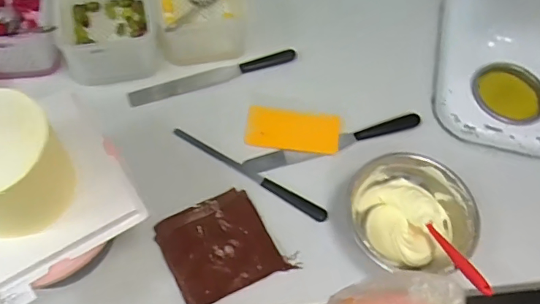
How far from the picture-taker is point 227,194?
0.736m

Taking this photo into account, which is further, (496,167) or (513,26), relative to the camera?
(513,26)

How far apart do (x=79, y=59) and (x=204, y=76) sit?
211 mm

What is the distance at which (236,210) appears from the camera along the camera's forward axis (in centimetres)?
73.1

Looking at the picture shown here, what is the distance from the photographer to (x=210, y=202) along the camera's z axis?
2.397 ft

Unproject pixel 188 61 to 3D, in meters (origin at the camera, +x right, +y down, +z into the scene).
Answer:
(-0.146, -0.159, 0.861)

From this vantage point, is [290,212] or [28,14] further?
[28,14]

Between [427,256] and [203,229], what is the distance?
0.332 metres

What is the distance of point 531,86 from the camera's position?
0.854 m

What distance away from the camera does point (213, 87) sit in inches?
34.06

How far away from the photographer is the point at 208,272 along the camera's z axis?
672 millimetres

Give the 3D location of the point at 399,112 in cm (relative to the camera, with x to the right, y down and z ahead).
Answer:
(22.5, -6.7, 85.4)

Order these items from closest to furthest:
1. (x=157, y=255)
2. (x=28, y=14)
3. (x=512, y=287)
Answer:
(x=157, y=255) < (x=512, y=287) < (x=28, y=14)

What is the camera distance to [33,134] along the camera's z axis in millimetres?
499

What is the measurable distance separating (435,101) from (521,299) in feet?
2.368

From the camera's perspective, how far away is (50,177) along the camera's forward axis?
0.553 metres

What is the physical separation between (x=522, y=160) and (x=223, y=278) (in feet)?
1.748

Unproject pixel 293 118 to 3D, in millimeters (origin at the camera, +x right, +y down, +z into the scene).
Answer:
(38, -56, 802)

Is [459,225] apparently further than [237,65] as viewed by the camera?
No

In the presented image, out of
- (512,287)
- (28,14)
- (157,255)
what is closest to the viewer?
(157,255)

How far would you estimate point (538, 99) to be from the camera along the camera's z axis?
0.850 meters

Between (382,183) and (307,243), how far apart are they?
153 millimetres

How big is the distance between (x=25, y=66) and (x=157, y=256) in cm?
39.3
